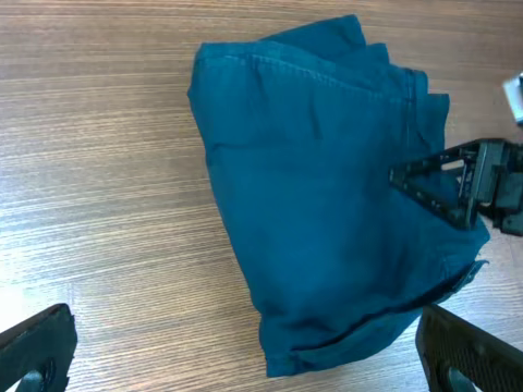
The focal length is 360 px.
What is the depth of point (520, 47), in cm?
45.9
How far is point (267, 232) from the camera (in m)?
0.310
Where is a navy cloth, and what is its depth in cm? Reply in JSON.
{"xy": [315, 114], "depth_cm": 33.6}
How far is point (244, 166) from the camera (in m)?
0.316
